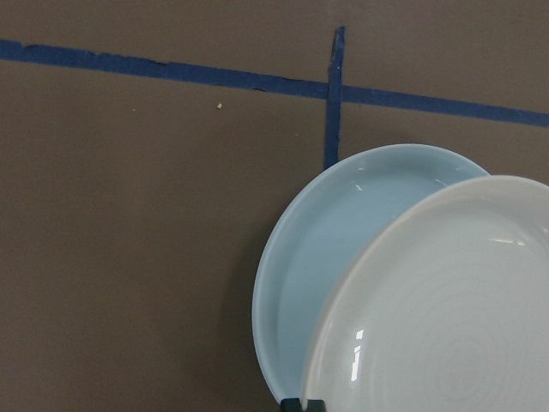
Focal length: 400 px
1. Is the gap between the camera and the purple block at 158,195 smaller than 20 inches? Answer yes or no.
No purple block visible.
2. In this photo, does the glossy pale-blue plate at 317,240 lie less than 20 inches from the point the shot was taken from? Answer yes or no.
Yes.
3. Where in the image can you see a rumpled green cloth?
Not in frame.
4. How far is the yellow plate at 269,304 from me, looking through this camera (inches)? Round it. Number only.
Not found.
